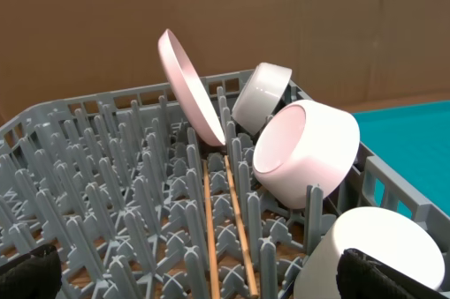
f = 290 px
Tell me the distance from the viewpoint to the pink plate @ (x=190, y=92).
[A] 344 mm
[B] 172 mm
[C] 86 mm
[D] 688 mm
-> A
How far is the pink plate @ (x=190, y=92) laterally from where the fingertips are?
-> left 11 mm
